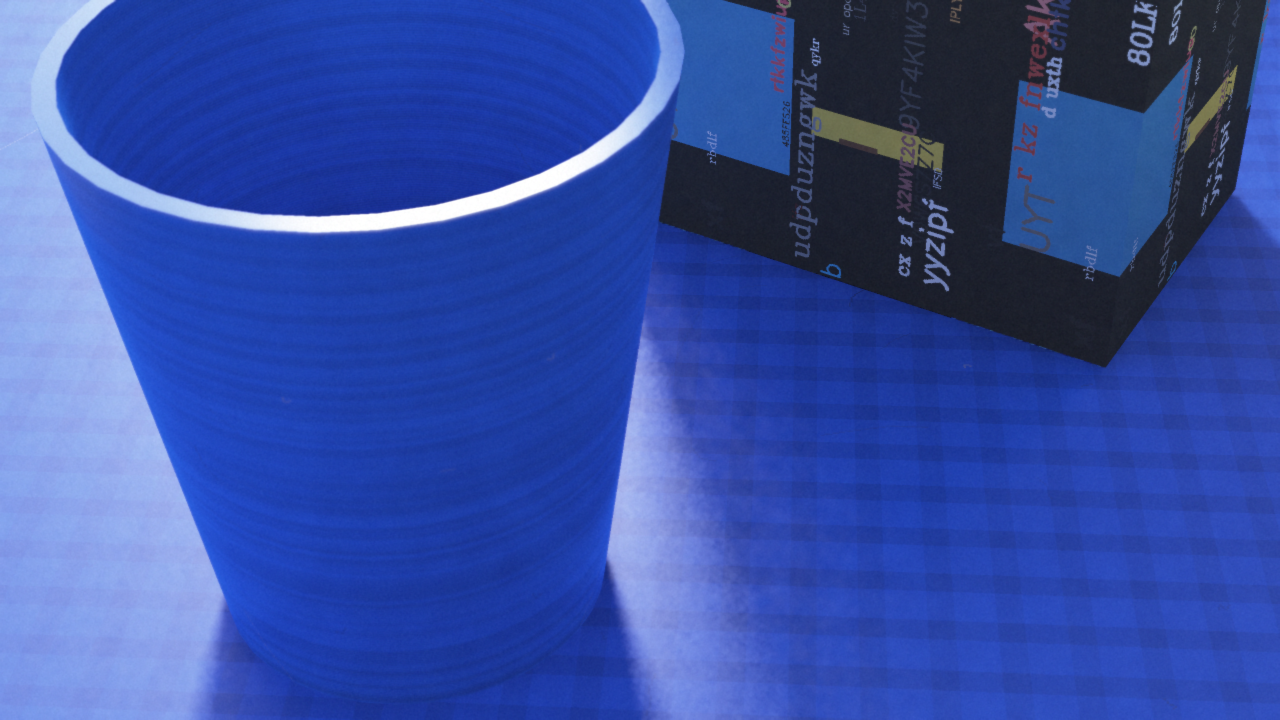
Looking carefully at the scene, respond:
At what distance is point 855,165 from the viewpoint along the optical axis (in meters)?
0.358

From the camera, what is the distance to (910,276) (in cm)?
36.4

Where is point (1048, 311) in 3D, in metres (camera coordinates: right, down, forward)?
(0.070, -0.008, 0.352)

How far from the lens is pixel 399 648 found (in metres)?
0.284

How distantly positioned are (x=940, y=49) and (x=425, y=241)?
13.2 centimetres

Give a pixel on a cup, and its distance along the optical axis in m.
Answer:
[386,351], 0.243 m

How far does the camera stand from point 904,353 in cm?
35.7

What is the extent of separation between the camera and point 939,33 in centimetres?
33.4

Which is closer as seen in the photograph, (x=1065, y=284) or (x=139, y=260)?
(x=139, y=260)

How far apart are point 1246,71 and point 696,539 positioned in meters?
0.140

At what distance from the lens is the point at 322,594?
0.909ft

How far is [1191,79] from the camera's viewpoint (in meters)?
0.341

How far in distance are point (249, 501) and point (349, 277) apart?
0.047m

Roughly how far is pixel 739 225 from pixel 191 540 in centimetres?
11.9

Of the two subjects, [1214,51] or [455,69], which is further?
[1214,51]

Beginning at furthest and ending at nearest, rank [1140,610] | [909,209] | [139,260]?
[909,209] → [1140,610] → [139,260]

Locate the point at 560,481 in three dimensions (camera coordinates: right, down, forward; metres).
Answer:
(-0.011, 0.016, 0.274)

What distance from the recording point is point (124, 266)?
0.810 feet
